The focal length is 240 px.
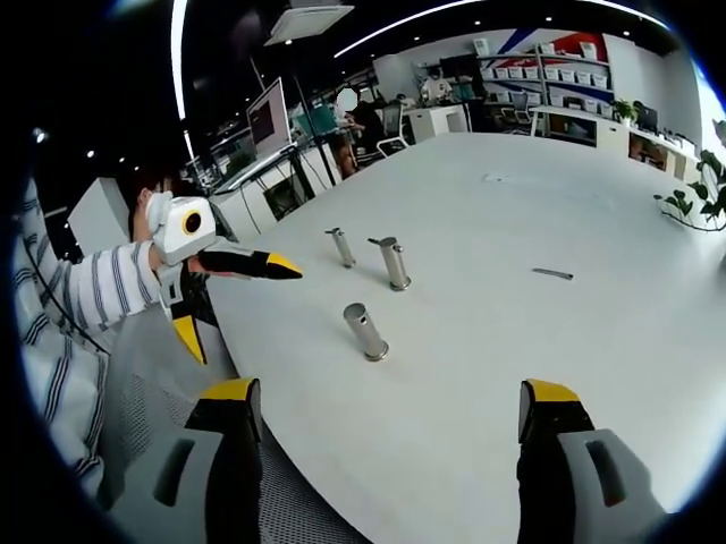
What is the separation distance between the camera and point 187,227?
19.3cm

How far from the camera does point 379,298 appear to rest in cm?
29.2

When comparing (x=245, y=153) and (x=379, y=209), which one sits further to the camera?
(x=245, y=153)

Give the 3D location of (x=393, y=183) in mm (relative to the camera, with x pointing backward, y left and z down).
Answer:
(-589, -37, -245)

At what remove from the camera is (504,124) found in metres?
3.42

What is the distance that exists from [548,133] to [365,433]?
4.98 m

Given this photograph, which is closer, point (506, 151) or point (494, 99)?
point (506, 151)

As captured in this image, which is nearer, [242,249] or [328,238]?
[242,249]

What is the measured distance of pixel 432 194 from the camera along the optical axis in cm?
47.5

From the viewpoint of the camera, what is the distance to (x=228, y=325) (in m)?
0.34

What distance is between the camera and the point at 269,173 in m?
1.85

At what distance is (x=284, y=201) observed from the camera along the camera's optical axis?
7.845ft

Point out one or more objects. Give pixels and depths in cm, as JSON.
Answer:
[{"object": "loose cotter pin", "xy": [553, 274], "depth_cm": 23.4}]

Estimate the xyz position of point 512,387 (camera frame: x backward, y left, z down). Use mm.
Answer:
(-165, -112, 92)

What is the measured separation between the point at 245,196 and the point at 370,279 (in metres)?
2.02

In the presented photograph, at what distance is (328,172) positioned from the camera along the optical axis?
198.7 centimetres

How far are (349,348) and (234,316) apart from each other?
0.788 ft

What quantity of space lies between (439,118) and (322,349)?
3751 millimetres
